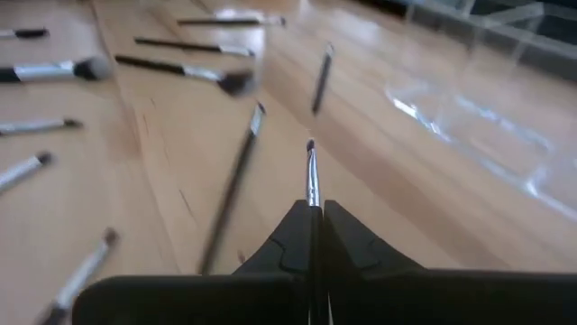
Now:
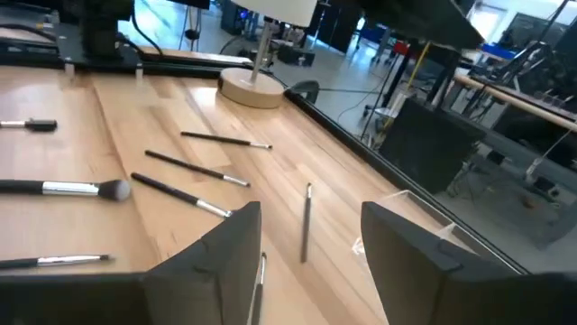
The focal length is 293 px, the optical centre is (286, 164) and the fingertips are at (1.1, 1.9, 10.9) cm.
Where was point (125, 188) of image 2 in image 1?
[103, 65]
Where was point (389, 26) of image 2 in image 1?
out of view
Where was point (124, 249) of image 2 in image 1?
[97, 118]
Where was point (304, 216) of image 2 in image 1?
[320, 71]
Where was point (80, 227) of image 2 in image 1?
[54, 103]
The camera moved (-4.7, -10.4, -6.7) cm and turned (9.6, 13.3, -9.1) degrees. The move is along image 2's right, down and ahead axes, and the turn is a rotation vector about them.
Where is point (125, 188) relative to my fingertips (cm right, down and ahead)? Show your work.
Match in image 1: (103, 65)
Lens distortion: small
Corrected for the turn = (103, 65) rotated by (-9.6, -13.3, 9.1) degrees = (23, 68)
Shift in y = 68 - 188 = -120 px
Pixels from centre = 68 - 164 = -96 px
Depth = (focal length × move down - pixels from centre × move ahead) / shift = (293 × (-10.4) - (-96) × (-6.7)) / (-120) = (-3047.2 - 643.2) / (-120) = -3690.4 / (-120) = 30.8 cm
Right of the camera = (x - centre x) × depth / focal length = (125 - 286) × 30.8 / 293 = -16.9 cm
Down from the camera = (y - centre y) × depth / focal length = (188 - 164) × 30.8 / 293 = 2.5 cm
From the fingertips = (right, down, depth) - fingertips = (-16.9, 2.5, 30.8) - (1.1, 1.9, 10.9) = (-18.0, 0.6, 19.9) cm
Would closing now pinch that exact spot? no
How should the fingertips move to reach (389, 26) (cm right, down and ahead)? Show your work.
Match in image 1: out of view, so can't triangulate
Depth by eye ≈ 22.7 cm
Right of the camera ≈ 8.1 cm
Down from the camera ≈ -10.8 cm
From the fingertips = (right, down, depth) - fingertips = (8.1, -10.8, 22.7) - (1.1, 1.9, 10.9) = (7.0, -12.7, 11.8) cm
Would closing now pinch that exact spot? no
